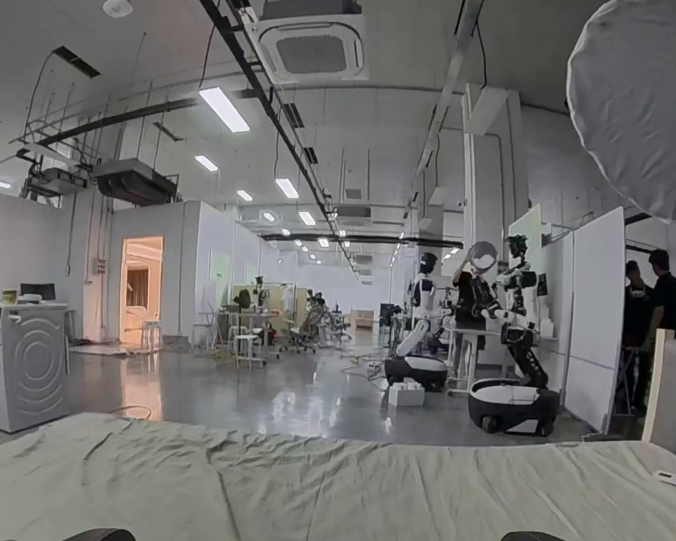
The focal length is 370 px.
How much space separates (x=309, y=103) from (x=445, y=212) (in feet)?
11.522

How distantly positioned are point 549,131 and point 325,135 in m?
4.530

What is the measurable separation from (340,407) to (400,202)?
5768mm

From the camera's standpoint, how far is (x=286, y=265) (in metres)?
7.745

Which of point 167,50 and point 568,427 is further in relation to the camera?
point 167,50

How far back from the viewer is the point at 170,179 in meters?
7.271

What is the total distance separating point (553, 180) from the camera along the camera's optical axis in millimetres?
6344

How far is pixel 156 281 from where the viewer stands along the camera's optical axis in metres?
7.141

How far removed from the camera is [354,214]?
810.7cm

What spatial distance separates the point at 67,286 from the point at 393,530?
7.996 metres

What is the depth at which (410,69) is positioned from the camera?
18.908 ft

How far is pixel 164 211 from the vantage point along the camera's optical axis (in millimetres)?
7198

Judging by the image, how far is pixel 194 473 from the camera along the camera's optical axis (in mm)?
657

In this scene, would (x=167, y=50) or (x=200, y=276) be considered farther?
(x=200, y=276)

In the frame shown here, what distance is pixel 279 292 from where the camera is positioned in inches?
283.60

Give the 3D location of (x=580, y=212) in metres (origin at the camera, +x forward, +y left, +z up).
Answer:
(6.266, -4.654, 1.368)

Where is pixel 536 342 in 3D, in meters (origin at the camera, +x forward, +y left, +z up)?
(2.767, -1.665, -0.520)

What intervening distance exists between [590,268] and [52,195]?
8.881 meters

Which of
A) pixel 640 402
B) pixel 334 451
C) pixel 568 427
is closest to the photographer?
pixel 334 451

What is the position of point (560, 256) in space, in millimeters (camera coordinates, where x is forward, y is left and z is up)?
(3536, -2353, 266)

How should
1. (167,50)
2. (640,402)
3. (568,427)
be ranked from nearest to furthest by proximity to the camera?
(568,427) → (640,402) → (167,50)

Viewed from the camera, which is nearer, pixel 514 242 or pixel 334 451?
pixel 334 451

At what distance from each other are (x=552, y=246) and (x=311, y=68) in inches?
124.32
